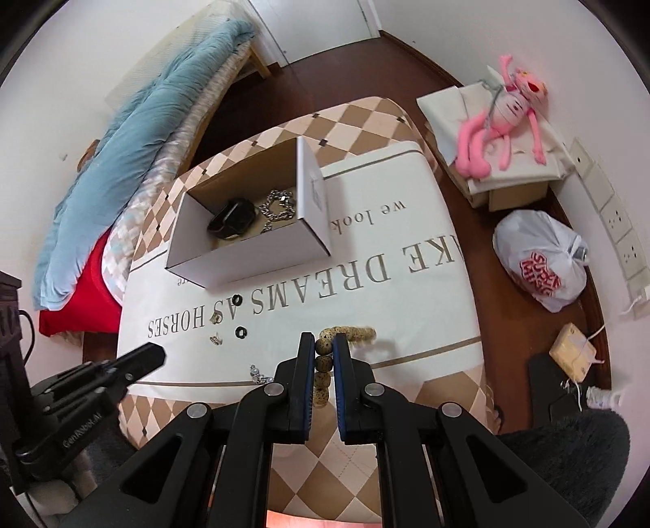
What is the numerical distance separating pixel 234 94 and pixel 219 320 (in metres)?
2.364

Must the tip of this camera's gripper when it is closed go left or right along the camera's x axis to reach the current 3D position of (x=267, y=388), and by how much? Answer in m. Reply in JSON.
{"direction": "left", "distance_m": 0.021}

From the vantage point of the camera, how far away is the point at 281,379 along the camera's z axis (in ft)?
0.296

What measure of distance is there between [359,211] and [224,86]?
1.212 metres

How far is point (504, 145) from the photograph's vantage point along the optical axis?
483 mm

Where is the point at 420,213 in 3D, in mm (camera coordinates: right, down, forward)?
(101, -64, 238)

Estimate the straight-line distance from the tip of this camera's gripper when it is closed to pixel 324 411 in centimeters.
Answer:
11.3

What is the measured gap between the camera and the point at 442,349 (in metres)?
0.188

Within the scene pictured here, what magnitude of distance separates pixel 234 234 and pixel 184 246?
0.069 m

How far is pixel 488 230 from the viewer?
24.54 inches

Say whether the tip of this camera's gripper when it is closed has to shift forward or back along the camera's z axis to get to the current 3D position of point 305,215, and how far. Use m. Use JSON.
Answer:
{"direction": "forward", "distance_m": 0.070}

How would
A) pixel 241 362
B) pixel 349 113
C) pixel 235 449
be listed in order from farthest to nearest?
pixel 349 113, pixel 241 362, pixel 235 449

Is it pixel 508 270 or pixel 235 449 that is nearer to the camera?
pixel 235 449

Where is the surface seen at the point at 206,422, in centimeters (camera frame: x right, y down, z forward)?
(-3.6, 4.5, 6.1)

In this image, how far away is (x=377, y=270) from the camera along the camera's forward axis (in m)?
0.234

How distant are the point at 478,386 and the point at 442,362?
4.0 cm

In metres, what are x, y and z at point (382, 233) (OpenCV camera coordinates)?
(0.060, -0.043, 0.247)

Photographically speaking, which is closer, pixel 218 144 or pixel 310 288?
pixel 310 288

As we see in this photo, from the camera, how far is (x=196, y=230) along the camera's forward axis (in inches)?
12.03

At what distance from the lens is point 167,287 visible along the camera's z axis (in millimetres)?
345

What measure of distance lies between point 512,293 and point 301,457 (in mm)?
659

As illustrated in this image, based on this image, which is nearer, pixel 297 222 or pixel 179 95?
pixel 297 222

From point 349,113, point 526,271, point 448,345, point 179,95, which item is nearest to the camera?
point 448,345

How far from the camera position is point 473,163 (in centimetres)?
44.4

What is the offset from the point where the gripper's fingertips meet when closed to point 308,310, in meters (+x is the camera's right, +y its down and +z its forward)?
(-0.015, -0.003, 0.116)

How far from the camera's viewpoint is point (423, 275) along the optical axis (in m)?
0.216

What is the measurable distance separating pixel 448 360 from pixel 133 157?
792 mm
